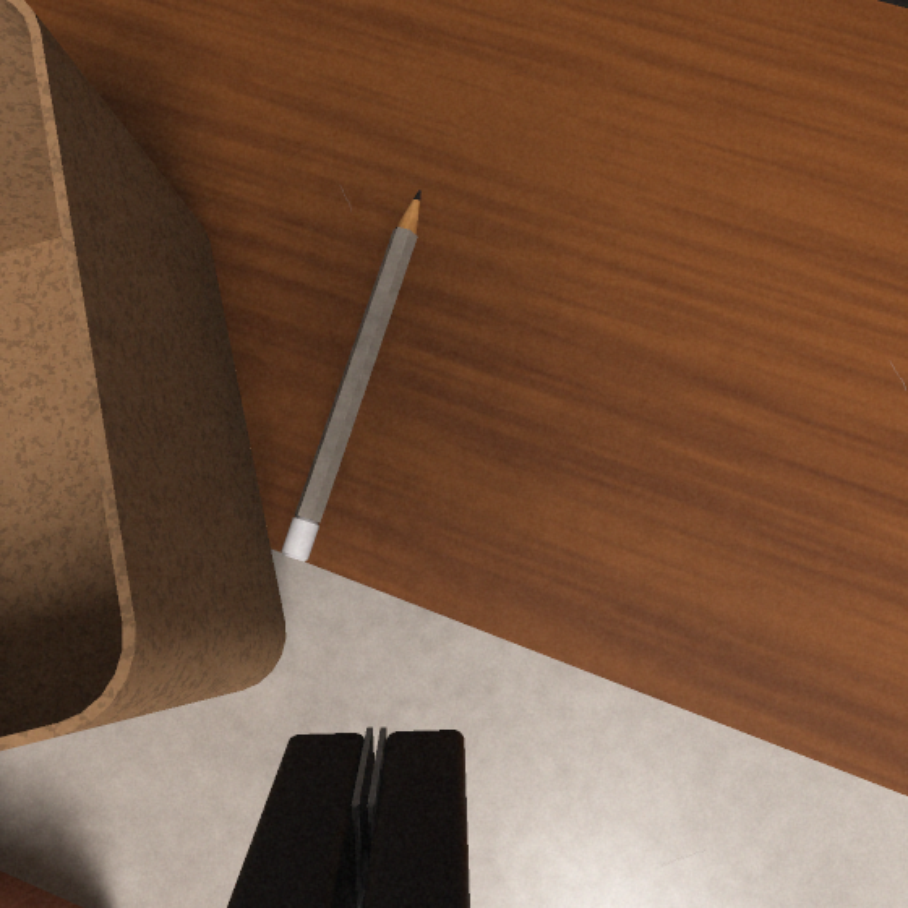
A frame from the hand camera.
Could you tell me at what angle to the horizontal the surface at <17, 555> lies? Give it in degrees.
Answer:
Around 0 deg
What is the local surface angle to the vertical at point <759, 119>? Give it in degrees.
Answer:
Around 90 deg
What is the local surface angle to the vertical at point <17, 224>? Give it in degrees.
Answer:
Around 0 deg
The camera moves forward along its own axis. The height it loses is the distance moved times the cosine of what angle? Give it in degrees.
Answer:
Around 12 deg
